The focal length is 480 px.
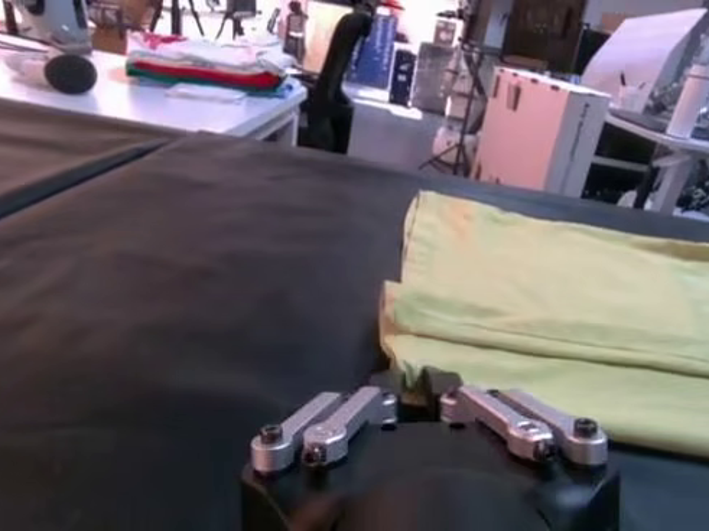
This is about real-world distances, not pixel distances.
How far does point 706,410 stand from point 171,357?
0.966 feet

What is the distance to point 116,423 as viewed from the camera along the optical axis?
20.5 centimetres

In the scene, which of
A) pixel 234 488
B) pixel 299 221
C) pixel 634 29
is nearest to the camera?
pixel 234 488

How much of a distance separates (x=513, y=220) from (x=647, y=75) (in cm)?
214.9

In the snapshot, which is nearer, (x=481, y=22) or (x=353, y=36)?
(x=353, y=36)

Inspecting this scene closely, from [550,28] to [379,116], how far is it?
328.6cm

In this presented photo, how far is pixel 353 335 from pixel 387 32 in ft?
24.285

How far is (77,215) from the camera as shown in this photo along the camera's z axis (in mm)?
375

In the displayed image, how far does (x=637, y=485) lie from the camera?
0.671 feet

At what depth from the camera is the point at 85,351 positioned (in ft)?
0.798

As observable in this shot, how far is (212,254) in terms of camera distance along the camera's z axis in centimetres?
34.9

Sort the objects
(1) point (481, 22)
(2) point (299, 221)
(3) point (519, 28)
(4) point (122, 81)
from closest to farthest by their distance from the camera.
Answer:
(2) point (299, 221)
(4) point (122, 81)
(3) point (519, 28)
(1) point (481, 22)

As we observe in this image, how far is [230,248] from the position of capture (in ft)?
1.186

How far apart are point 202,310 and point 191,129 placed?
1.510 feet

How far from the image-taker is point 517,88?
4.804ft

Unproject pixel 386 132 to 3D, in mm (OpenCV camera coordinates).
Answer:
(313, -1285, 4567)

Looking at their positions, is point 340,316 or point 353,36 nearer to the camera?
point 340,316

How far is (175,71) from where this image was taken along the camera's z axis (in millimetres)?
892

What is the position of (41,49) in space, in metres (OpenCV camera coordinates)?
(-0.613, -0.424, 0.982)

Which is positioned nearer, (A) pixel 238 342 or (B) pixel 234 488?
(B) pixel 234 488

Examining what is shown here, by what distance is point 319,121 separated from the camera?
6.129 ft

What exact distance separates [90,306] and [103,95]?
23.88 inches

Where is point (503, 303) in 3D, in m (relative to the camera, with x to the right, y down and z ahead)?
(0.106, 0.027, 0.329)
